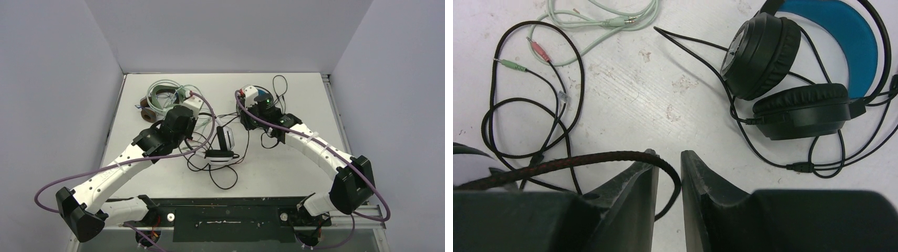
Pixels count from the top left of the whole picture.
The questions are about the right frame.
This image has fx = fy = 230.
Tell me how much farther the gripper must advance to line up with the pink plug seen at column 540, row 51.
Around 20.6 cm forward.
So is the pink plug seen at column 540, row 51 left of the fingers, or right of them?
Pretty sure it's left.
